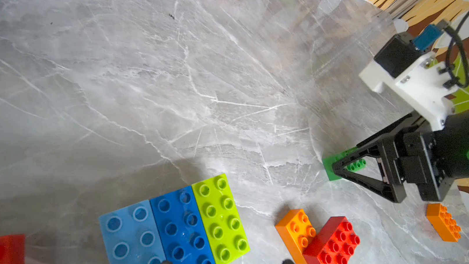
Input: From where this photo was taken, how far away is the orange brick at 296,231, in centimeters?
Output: 21 cm
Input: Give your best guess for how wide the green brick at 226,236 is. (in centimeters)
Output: 3 cm
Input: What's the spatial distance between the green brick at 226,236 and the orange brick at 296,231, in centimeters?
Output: 9 cm
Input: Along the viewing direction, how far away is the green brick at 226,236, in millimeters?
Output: 156 mm
